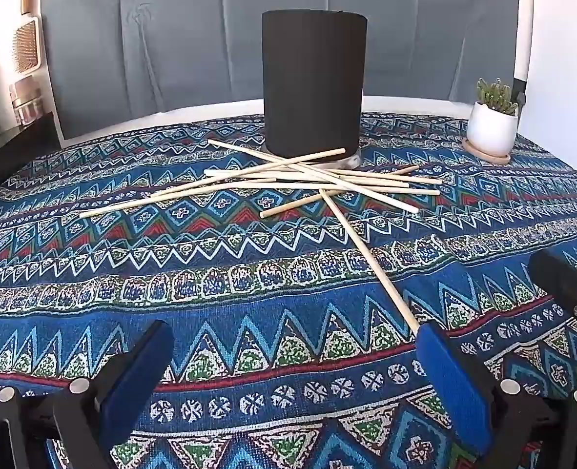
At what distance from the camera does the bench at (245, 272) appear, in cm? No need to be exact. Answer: 19 cm
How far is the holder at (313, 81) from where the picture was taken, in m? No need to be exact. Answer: 0.25 m
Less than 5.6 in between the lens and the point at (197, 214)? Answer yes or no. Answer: No
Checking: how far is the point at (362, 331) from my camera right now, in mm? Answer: 153 mm
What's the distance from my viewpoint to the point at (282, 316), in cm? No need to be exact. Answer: 16 cm
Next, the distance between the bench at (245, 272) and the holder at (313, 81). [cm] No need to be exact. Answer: 18 cm
